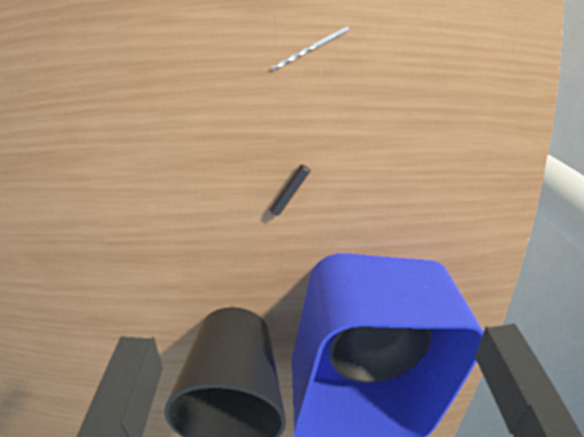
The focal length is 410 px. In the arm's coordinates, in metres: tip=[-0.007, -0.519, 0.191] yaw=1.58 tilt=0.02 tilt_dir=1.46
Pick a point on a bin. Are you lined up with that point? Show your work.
Bin: pixel (384, 304)
Spot straight below the gripper: (297, 164)
Error right in the picture ≈ 0.053 m
Error up in the picture ≈ -0.074 m
Picture right, in the arm's axes = (cos(yaw), sin(yaw)) = (cos(1.58), sin(1.58)) = (-0.009, 1.000)
Picture up, in the arm's axes = (-sin(yaw), cos(yaw)) = (-1.000, -0.009)
Move = error right · picture right + error up · picture up = 0.053 · (-0.009, 1.000) + (-0.074) · (-1.000, -0.009) = (0.074, 0.054) m
Target = tip + move = (-0.007, -0.519) + (0.074, 0.054) = (0.067, -0.465) m
Distance to move = √(0.074² + 0.054²) = 0.092 m
Lined up (within 0.02 m)? 0.092 ≥ 0.02, so no
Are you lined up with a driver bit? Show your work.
Driver bit: pixel (290, 190)
Spot straight below the gripper: (297, 164)
Error right in the picture ≈ -0.005 m
Error up in the picture ≈ -0.016 m
Picture right, in the arm's axes = (cos(yaw), sin(yaw)) = (cos(1.58), sin(1.58)) = (-0.009, 1.000)
Picture up, in the arm's axes = (-sin(yaw), cos(yaw)) = (-1.000, -0.009)
Move = error right · picture right + error up · picture up = -0.005 · (-0.009, 1.000) + (-0.016) · (-1.000, -0.009) = (0.016, -0.005) m
Target = tip + move = (-0.007, -0.519) + (0.016, -0.005) = (0.009, -0.524) m
Distance to move = √(0.016² + (-0.005)²) = 0.017 m
Lined up (within 0.02 m)? 0.017 < 0.02, so yes
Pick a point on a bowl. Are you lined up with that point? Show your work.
Bowl: pixel (378, 352)
Spot straight below the gripper: (297, 164)
Error right in the picture ≈ 0.073 m
Error up in the picture ≈ -0.177 m
Picture right, in the arm's axes = (cos(yaw), sin(yaw)) = (cos(1.58), sin(1.58)) = (-0.009, 1.000)
Picture up, in the arm's axes = (-sin(yaw), cos(yaw)) = (-1.000, -0.009)
Move = error right · picture right + error up · picture up = 0.073 · (-0.009, 1.000) + (-0.177) · (-1.000, -0.009) = (0.176, 0.075) m
Target = tip + move = (-0.007, -0.519) + (0.176, 0.075) = (0.169, -0.444) m
Distance to move = √(0.176² + 0.075²) = 0.191 m
Lined up (within 0.02 m)? 0.191 ≥ 0.02, so no
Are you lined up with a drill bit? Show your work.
Drill bit: pixel (313, 46)
Spot straight below the gripper: (297, 164)
Error right in the picture ≈ 0.011 m
Error up in the picture ≈ 0.080 m
Picture right, in the arm's axes = (cos(yaw), sin(yaw)) = (cos(1.58), sin(1.58)) = (-0.009, 1.000)
Picture up, in the arm's axes = (-sin(yaw), cos(yaw)) = (-1.000, -0.009)
Move = error right · picture right + error up · picture up = 0.011 · (-0.009, 1.000) + 0.080 · (-1.000, -0.009) = (-0.080, 0.010) m
Target = tip + move = (-0.007, -0.519) + (-0.080, 0.010) = (-0.087, -0.509) m
Distance to move = √((-0.080)² + 0.010²) = 0.081 m
Lined up (within 0.02 m)? 0.081 ≥ 0.02, so no
